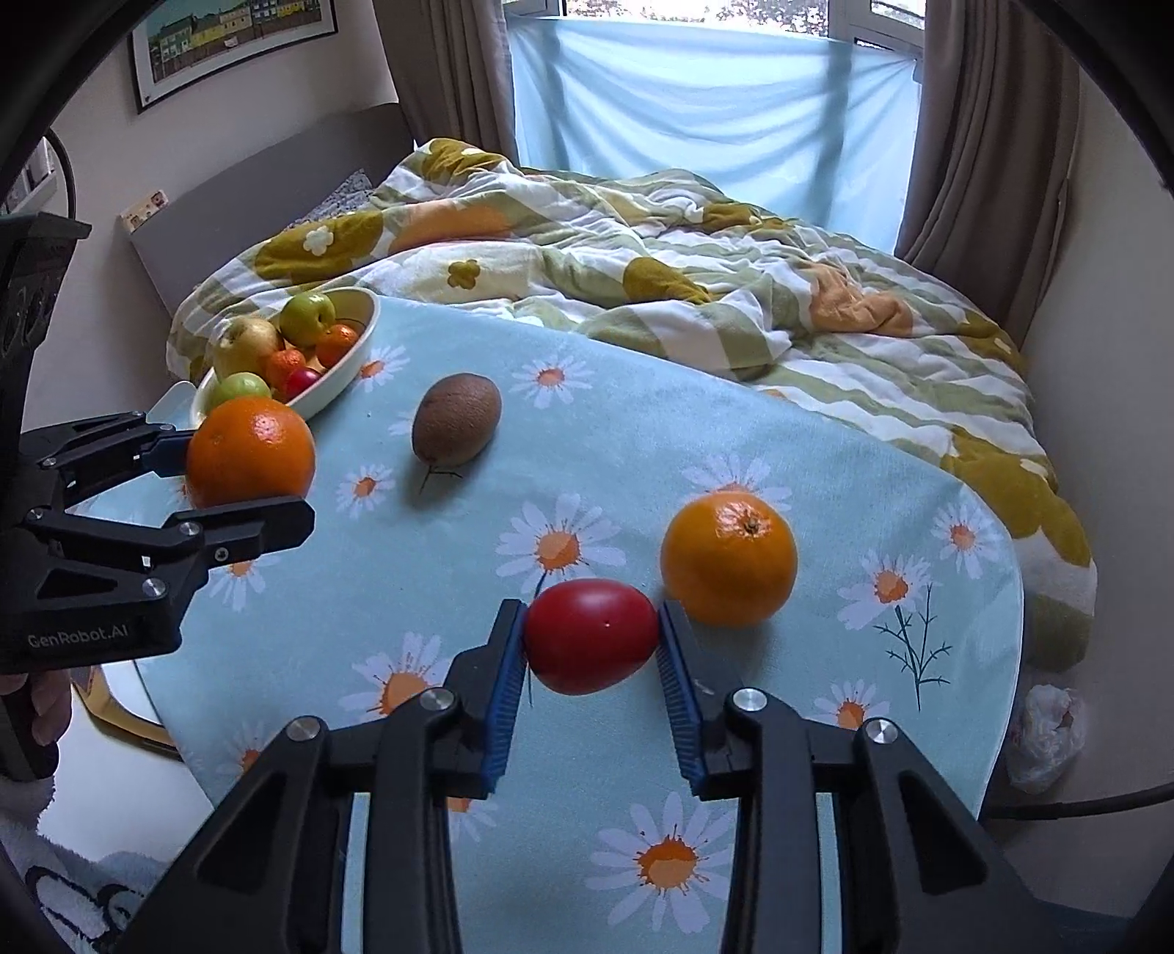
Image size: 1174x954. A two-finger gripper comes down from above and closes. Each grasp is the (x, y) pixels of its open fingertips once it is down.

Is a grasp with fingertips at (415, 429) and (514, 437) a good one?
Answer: Yes

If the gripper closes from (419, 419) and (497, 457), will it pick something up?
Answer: Yes

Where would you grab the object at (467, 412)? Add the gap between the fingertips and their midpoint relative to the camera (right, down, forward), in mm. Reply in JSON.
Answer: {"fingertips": [[407, 420], [533, 431]], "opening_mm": 86, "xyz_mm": [-74, -47, 264]}

